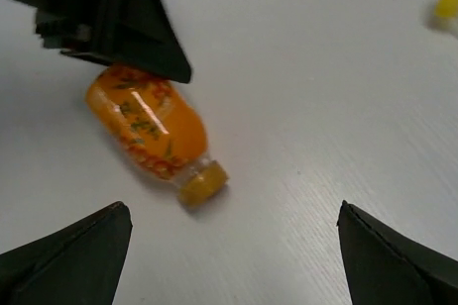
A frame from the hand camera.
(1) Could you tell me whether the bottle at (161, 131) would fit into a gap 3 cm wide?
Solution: no
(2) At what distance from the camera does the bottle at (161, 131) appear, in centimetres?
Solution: About 27.0 cm from the camera.
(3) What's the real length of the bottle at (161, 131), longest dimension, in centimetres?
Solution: Best guess, 11.8 cm.
